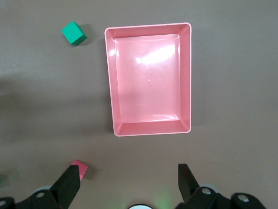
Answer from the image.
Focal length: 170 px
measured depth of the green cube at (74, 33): 20 inches
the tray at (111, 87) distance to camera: 20 inches
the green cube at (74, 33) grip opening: 2 inches
